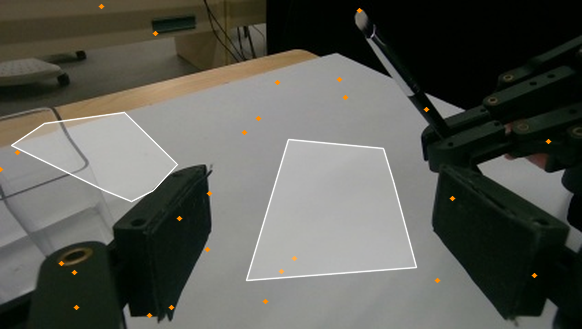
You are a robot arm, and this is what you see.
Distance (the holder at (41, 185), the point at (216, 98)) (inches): 11.3
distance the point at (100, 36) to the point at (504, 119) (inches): 57.9
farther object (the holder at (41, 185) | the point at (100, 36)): point at (100, 36)
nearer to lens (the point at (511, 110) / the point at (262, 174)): point at (511, 110)
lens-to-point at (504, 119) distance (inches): 6.9
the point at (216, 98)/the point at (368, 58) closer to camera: point at (216, 98)
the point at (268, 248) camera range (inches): 9.9
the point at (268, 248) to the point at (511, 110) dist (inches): 7.7
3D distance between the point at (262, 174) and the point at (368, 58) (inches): 50.0
